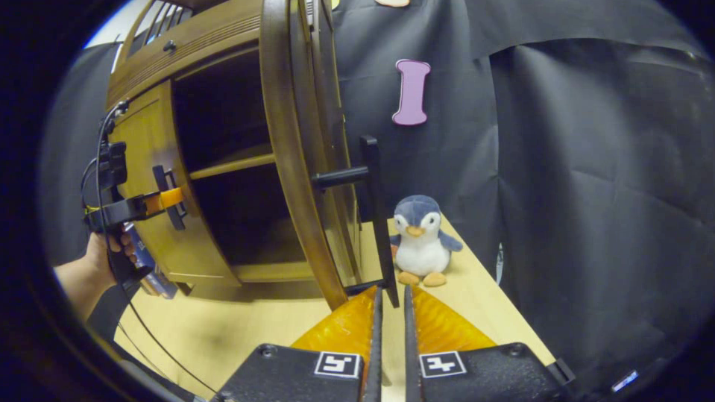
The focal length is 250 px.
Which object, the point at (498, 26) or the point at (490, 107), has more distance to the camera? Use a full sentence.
In this photo, of the point at (498, 26) and the point at (490, 107), the more distant one is the point at (490, 107).

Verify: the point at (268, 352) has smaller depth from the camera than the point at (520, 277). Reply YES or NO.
YES.

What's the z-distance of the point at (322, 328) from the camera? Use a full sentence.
The camera sees the point at (322, 328) at a depth of 92mm.

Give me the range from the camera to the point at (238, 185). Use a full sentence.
The photo places the point at (238, 185) at a depth of 720mm.

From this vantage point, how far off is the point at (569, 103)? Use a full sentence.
The depth of the point at (569, 103) is 363mm.

